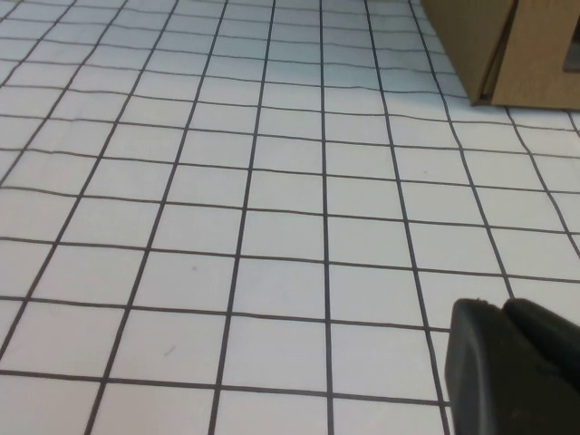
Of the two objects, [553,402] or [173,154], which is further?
[173,154]

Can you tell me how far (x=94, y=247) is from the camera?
292 millimetres

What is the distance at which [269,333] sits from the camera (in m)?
0.26

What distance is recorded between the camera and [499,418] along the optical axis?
0.250 feet

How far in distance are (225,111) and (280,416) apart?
0.790 feet

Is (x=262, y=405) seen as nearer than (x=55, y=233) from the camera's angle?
Yes

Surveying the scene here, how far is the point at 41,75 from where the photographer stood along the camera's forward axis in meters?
0.42

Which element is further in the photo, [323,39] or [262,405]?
[323,39]

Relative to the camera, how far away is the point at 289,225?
0.32 m

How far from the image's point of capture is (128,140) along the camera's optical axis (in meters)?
0.36

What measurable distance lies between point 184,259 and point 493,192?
200mm

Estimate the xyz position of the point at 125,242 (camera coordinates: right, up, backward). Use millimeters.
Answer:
(-86, -9, -297)

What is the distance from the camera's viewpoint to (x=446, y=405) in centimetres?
23.8

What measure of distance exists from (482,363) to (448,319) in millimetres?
190

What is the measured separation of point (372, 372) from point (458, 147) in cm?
20.3

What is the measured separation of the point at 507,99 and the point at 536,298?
191mm

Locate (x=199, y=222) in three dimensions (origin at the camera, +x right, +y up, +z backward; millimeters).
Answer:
(-48, 1, -312)

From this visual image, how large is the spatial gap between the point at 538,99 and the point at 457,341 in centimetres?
36.7

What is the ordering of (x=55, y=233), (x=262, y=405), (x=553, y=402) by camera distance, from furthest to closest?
(x=55, y=233)
(x=262, y=405)
(x=553, y=402)

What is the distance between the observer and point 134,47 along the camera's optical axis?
1.522 feet

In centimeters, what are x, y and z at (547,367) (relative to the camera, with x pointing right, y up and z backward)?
(4.3, -2.3, -9.0)

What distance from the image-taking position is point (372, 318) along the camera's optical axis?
0.27m

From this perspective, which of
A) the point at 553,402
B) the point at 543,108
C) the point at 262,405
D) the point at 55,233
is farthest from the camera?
the point at 543,108
